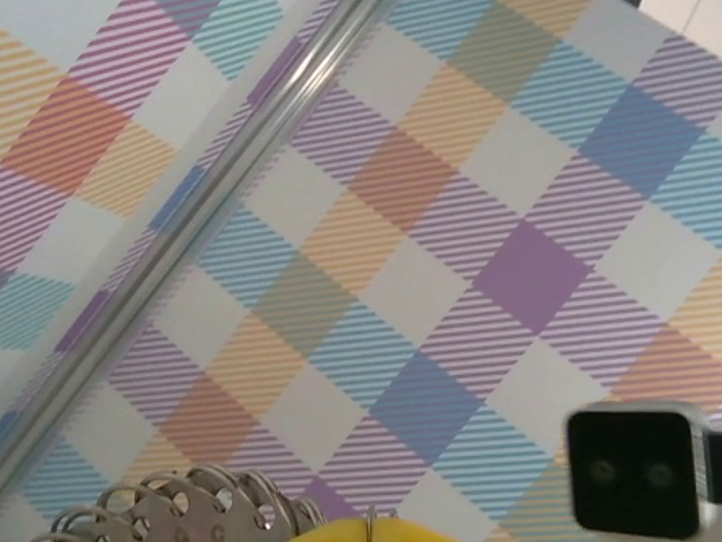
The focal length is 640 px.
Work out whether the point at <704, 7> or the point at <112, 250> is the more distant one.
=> The point at <704, 7>
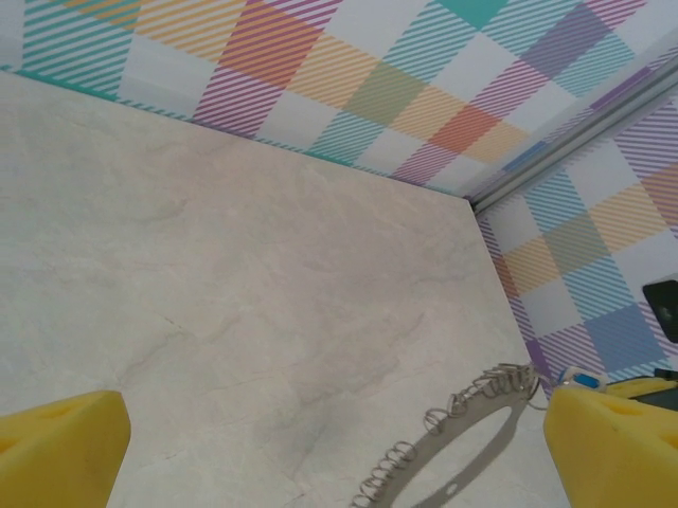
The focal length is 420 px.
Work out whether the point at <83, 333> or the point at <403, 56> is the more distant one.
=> The point at <403, 56>
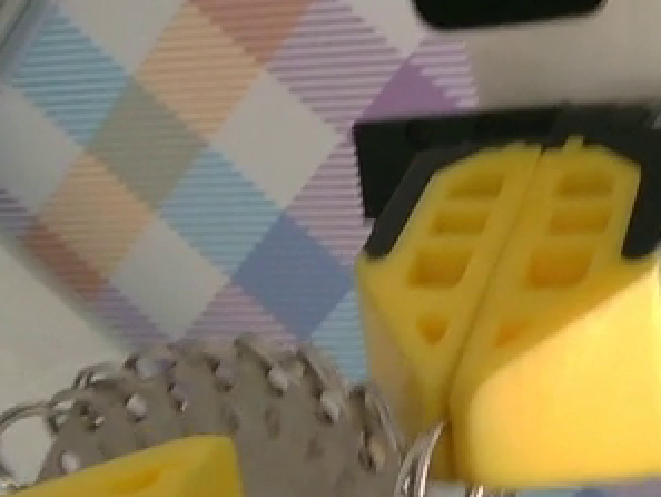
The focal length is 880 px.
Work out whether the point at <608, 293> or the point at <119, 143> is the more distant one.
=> The point at <119, 143>
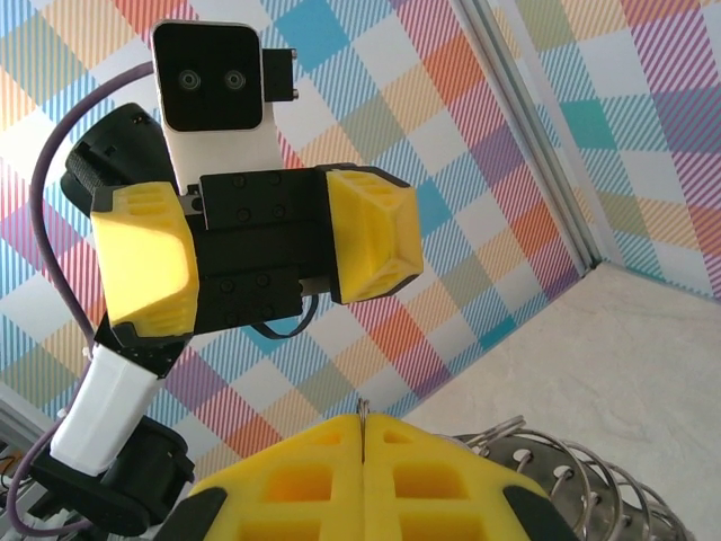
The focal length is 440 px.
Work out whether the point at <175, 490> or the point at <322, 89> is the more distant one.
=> The point at <322, 89>
